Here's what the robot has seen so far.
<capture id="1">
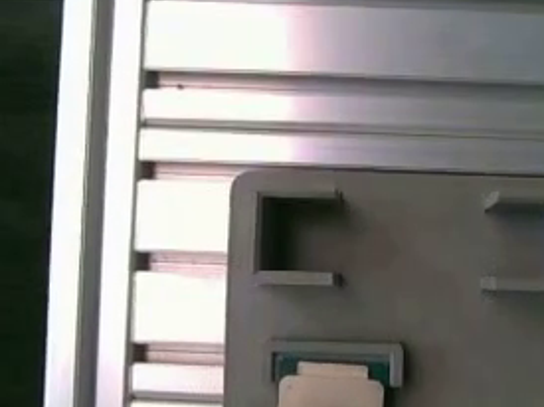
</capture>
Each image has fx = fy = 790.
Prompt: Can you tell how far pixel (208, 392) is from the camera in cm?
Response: approximately 34.4 cm

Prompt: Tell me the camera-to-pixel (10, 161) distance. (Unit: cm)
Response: approximately 126.7 cm

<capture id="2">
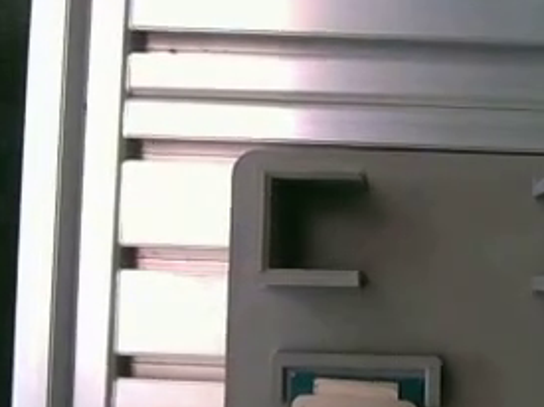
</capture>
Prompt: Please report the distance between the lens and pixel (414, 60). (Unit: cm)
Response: approximately 28.9 cm

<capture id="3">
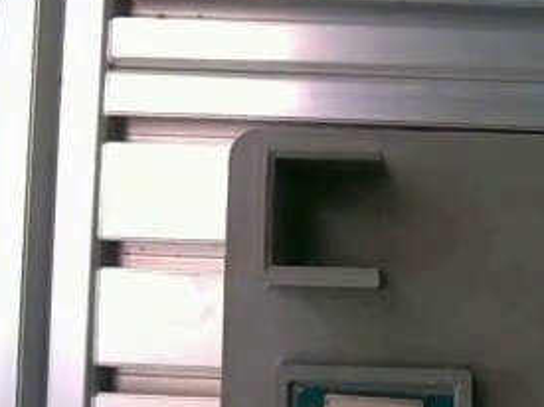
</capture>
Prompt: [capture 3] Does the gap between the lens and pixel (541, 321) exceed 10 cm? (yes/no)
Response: yes

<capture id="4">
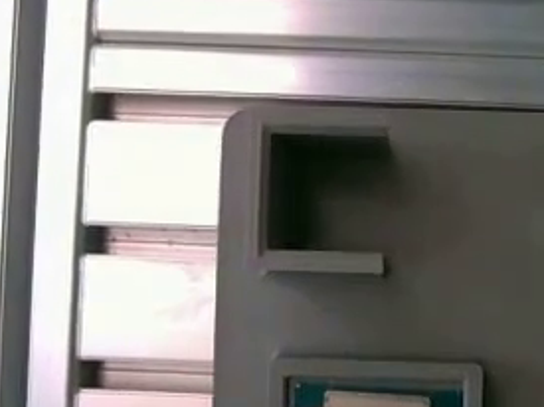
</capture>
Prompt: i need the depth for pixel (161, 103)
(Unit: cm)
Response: approximately 24.5 cm

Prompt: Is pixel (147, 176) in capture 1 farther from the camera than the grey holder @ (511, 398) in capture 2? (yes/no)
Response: yes

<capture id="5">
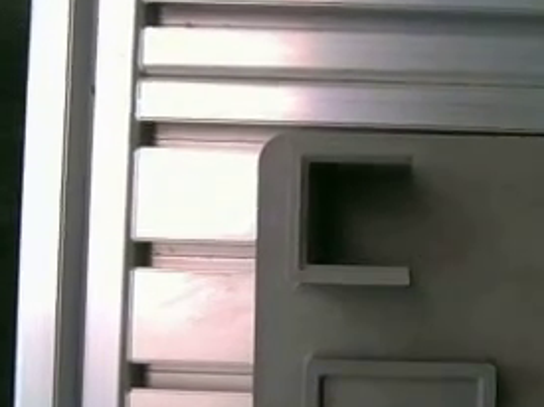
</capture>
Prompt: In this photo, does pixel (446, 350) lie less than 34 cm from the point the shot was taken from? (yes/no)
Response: yes

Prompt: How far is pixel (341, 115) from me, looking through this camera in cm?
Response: approximately 26.1 cm

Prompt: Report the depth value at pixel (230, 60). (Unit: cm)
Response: approximately 26.8 cm

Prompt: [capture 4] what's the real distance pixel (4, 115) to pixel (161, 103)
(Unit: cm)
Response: approximately 4.6 cm

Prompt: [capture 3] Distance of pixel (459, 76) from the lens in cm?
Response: approximately 24.8 cm

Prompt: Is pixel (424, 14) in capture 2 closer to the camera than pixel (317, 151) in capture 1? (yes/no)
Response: yes

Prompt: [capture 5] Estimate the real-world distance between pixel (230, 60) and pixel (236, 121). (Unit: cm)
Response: approximately 2.1 cm

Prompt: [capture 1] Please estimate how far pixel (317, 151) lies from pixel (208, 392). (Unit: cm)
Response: approximately 11.5 cm

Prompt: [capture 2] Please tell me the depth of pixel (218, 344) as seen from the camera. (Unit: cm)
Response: approximately 29.0 cm

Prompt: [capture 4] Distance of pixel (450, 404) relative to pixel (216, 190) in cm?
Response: approximately 9.2 cm

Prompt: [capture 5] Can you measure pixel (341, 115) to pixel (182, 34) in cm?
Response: approximately 6.0 cm

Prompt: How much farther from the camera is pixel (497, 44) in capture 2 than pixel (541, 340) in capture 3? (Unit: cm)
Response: 5.5 cm

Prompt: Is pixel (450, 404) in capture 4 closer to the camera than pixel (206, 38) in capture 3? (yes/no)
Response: yes

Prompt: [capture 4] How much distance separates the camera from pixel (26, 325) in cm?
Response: approximately 24.5 cm

